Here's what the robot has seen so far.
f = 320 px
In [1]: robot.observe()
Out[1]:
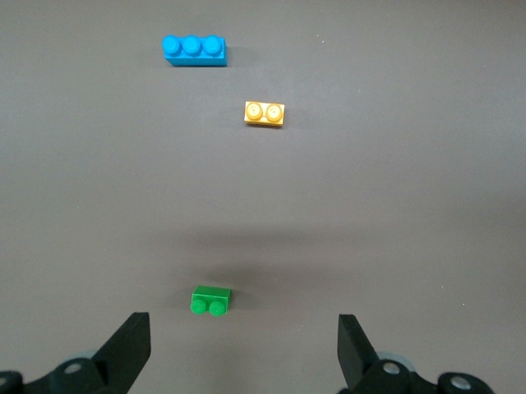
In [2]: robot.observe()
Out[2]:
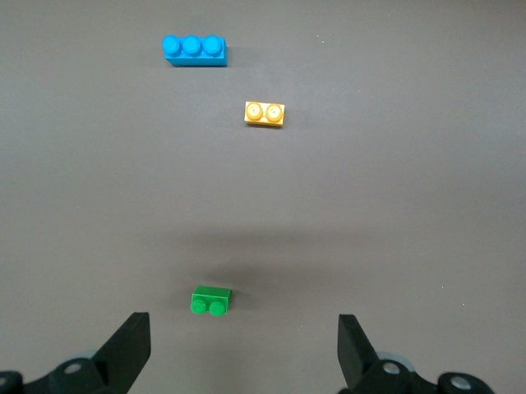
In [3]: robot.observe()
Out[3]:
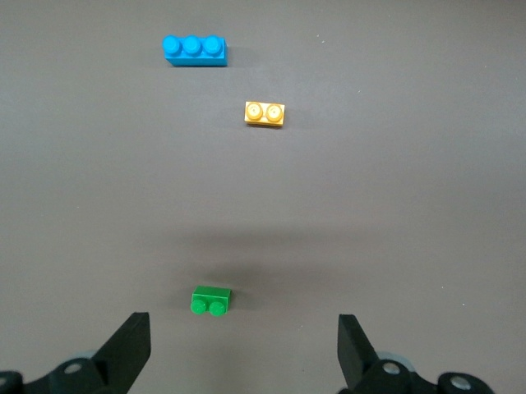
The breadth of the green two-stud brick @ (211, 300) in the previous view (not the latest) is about 63 mm.
